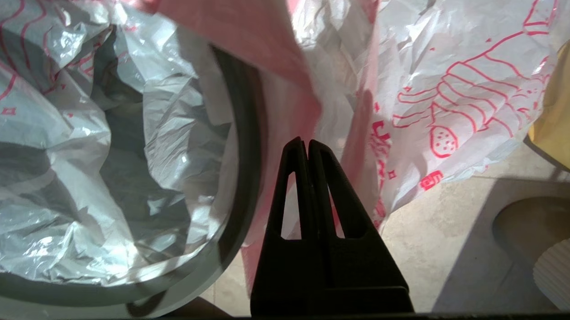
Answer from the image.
Q: Give me the depth of the surface at <118, 247>. [mm] No need to be exact. Return JSON.
A: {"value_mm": 188}
Q: Need depth of the surface at <224, 291> from the camera. [mm] No need to be exact. Return JSON.
A: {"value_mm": 588}
Q: What's the distance to the surface at <56, 105> from the camera position? [mm] No need to be exact. Return JSON.
A: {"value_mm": 200}
Q: Pick the farther one: the surface at <467, 266> or the surface at <22, 76>. Return JSON.
A: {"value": "surface at <467, 266>"}
Q: How distant is the surface at <56, 105> from the surface at <467, 266>? [mm] No need to be exact. Return JSON.
A: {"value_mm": 714}
Q: How much is the distance from the surface at <20, 228> to the surface at <118, 247>? [mm] No need to be exact. Return JSON.
A: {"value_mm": 59}
Q: Has the surface at <20, 228> got more than 120 mm of space between it and the camera? Return JSON.
A: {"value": true}
Q: Distance of the surface at <92, 129> from the lens? [mm] No need to be exact. Return JSON.
A: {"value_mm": 200}
